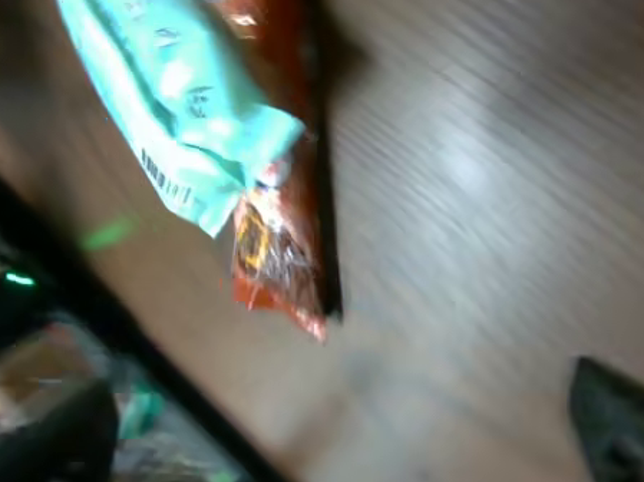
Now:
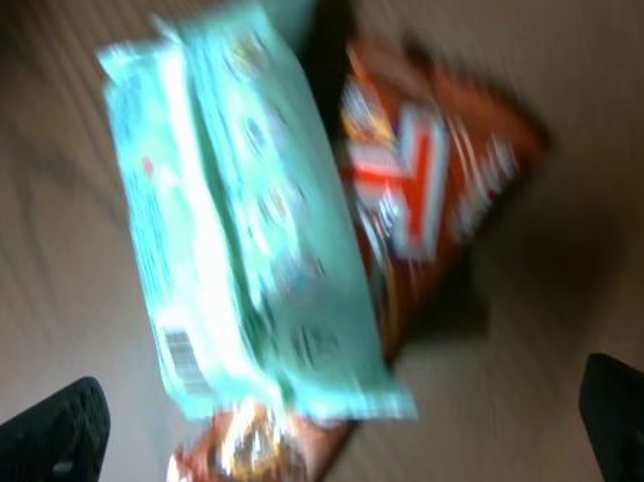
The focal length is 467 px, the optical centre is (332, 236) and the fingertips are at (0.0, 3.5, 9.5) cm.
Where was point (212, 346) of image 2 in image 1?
[154, 152]
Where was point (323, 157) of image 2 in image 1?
out of view
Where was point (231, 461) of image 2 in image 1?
[249, 257]
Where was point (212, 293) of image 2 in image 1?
[129, 105]
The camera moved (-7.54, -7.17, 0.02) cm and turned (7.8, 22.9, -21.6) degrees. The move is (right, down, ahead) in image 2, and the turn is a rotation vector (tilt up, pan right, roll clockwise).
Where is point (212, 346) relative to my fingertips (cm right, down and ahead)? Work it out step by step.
Match in image 1: (154, 152)
Lens distortion: small
With the camera's turn undone = (154, 152) rotated by (-7.8, -22.9, 21.6) degrees = (-52, 89)
Parallax in x = -52 - 212 = -264 px
Pixels from centre = -52 - 332 = -384 px
Depth = (focal length × move right - pixels from centre × move ahead) / parallax = (467 × (-7.54) - (-384) × 0.02) / (-264) = (-3521.18 - (-7.68)) / (-264) = -3513.5 / (-264) = 13.3 cm
Right of the camera = (x - centre x) × depth / focal length = (212 - 332) × 13.3 / 467 = -3.4 cm
Down from the camera = (y - centre y) × depth / focal length = (346 - 236) × 13.3 / 467 = 3.1 cm
Offset = (right, down, depth) - fingertips = (-3.4, 3.1, 13.3) - (0.0, 3.5, 9.5) = (-3.4, -0.4, 3.8) cm
Is that point where the fingertips would close? no
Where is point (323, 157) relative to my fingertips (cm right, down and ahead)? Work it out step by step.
Match in image 1: out of view, so can't triangulate
Estimated depth ≈ 11.3 cm
Right of the camera = (x - centre x) × depth / focal length = (323 - 332) × 11.3 / 467 = -0.2 cm
Down from the camera = (y - centre y) × depth / focal length = (157 - 236) × 11.3 / 467 = -1.9 cm
Offset = (right, down, depth) - fingertips = (-0.2, -1.9, 11.3) - (0.0, 3.5, 9.5) = (-0.2, -5.4, 1.8) cm
Is that point where the fingertips would close? no
